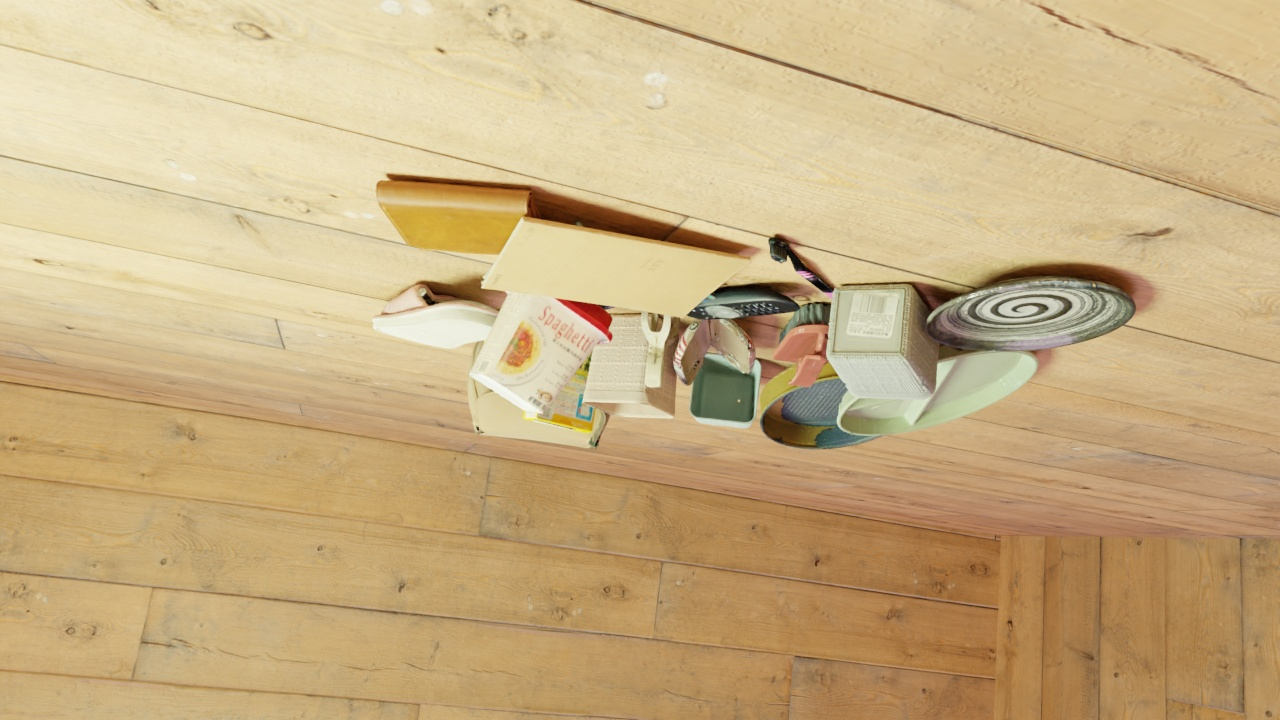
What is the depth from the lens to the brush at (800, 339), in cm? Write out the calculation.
Opposite edges: (805, 303), (800, 387)
True size parallel to the image plane ≈ 9.2 cm
Size in the image = √((805 - 800)² + (387 - 303)²) = 84 px
Focal length ≈ 920 px
Distance = focal length × true size / size in the image = 920 × 9.2 / 84 = 100.8 cm
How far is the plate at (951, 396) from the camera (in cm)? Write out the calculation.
Opposite edges: (839, 427), (1036, 359)
True size parallel to the image plane ≈ 23.8 cm
Size in the image = √((1036 - 839)² + (427 - 359)²) = 208 px
Distance = focal length × true size / size in the image = 920 × 23.8 / 208 = 105.3 cm
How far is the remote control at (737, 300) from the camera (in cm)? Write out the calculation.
Opposite edges: (688, 316), (798, 304)
True size parallel to the image plane ≈ 11.4 cm
Size in the image = √((798 - 688)² + (316 - 304)²) = 111 px
Distance = focal length × true size / size in the image = 920 × 11.4 / 111 = 94.5 cm
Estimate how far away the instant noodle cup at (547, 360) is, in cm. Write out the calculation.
Opposite edges: (599, 306), (527, 414)
True size parallel to the image plane ≈ 13.7 cm
Size in the image = √((599 - 527)² + (414 - 306)²) = 130 px
Distance = focal length × true size / size in the image = 920 × 13.7 / 130 = 97.0 cm
